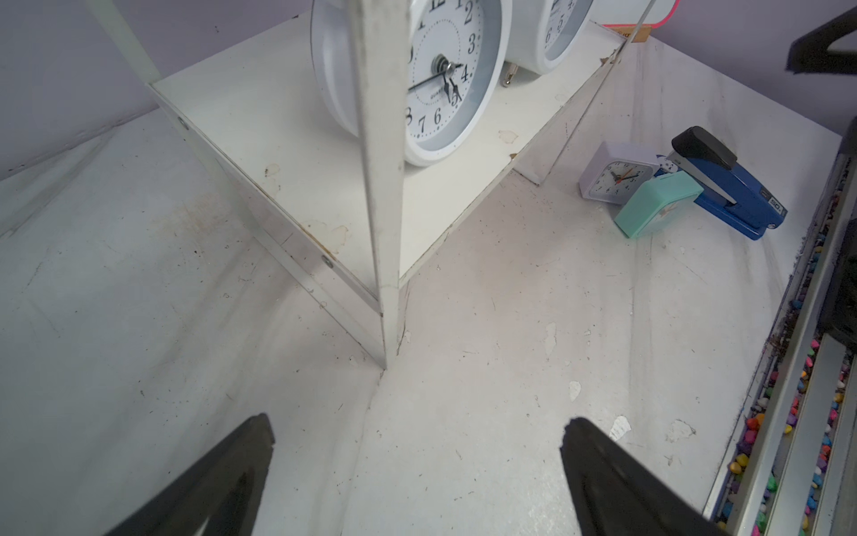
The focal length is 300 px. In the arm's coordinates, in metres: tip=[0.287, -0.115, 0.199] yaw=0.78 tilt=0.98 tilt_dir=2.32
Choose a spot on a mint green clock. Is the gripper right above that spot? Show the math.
Mint green clock: pixel (662, 198)
Where the gripper would land: (413, 441)
Gap right in the image ≈ 0.257 m
Gap up in the image ≈ 0.207 m
Image right, in the arm's axes = (cos(yaw), sin(yaw)) = (cos(0.78), sin(0.78)) = (0.711, 0.703)
Image up, in the arm's axes = (-sin(yaw), cos(yaw)) = (-0.703, 0.711)
Move = gap right × image right + gap up × image up = 0.257 × (0.711, 0.703) + 0.207 × (-0.703, 0.711) = (0.037, 0.328) m
Goal = tip + move = (0.287, -0.115) + (0.037, 0.328) = (0.324, 0.213) m
Length of the move = √(0.037² + 0.328²) = 0.330 m
Lined up (within 0.02 m)? 0.330 ≥ 0.02, so no
